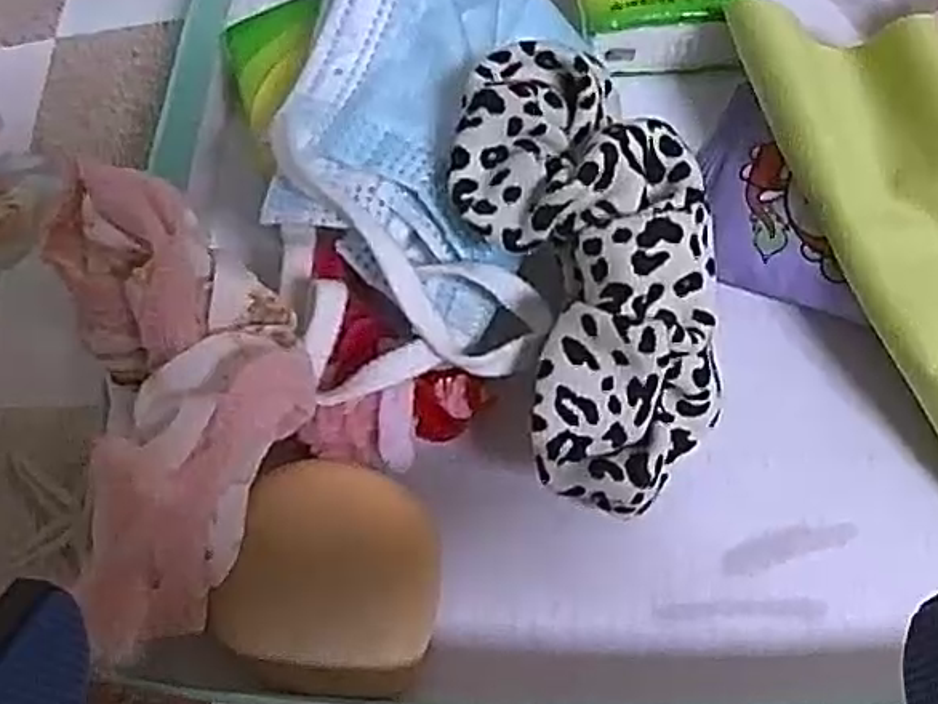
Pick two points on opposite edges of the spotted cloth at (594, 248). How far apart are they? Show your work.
Physical size ≈ 9.1 cm
Edge pixels: (528, 41), (667, 476)
Apparent size = √((667 − 528)² + (476 − 41)²) = 457 px
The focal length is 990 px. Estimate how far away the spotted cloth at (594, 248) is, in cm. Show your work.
Depth = focal length × physical size / apparent size = 990 × 9.1 / 457 = 19.7 cm
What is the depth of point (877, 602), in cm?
19.4
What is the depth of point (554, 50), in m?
0.193
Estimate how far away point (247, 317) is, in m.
0.179
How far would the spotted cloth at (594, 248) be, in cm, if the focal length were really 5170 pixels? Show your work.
Depth = focal length × physical size / apparent size = 5170 × 9.1 / 457 = 102.9 cm
